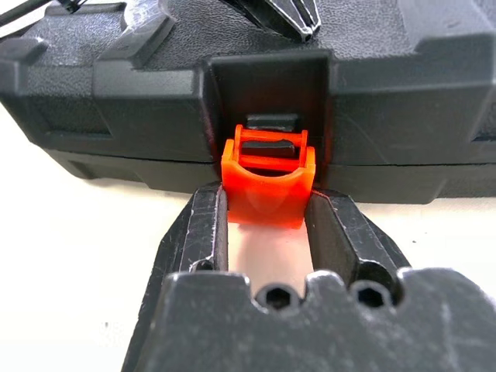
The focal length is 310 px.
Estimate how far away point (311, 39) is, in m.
0.09
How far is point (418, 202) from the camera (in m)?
0.11
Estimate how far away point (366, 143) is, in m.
0.09
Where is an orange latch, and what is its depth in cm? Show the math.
Location: (267, 182)
Edge pixels: (221, 172), (313, 181)
Apparent span = sqrt((313 - 221)**2 + (181 - 172)**2) = 92 px
True span ~ 2.9 cm
Depth = focal length * true span / apparent span = 310 * 2.9 / 92 = 9.8 cm
